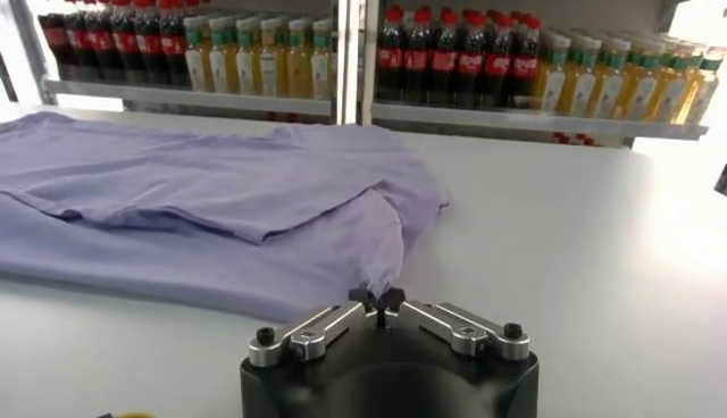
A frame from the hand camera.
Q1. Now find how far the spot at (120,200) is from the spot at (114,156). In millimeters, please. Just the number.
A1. 124

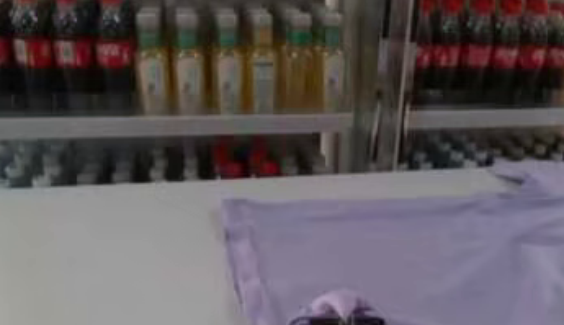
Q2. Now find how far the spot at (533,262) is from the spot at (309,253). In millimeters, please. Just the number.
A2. 191

